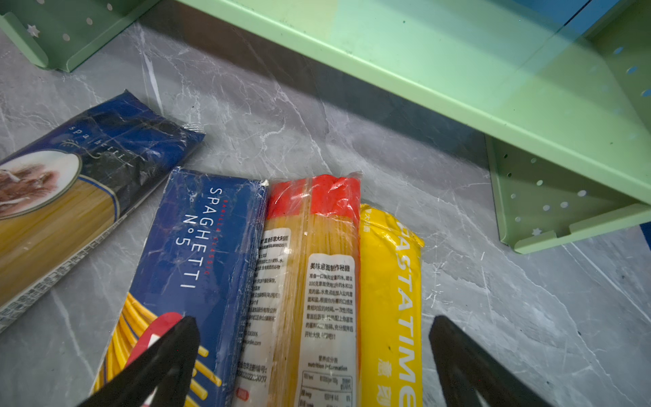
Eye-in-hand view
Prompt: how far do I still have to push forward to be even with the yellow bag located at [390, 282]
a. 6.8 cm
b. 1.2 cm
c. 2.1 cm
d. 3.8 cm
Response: a. 6.8 cm

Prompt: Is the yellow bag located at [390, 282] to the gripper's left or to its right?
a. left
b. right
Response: b. right

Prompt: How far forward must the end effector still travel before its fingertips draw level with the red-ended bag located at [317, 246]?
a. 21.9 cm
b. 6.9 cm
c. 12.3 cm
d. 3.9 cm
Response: b. 6.9 cm

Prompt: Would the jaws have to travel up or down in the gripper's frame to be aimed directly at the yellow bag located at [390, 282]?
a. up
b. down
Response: b. down

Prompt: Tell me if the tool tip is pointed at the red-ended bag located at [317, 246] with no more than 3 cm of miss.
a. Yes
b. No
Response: a. Yes

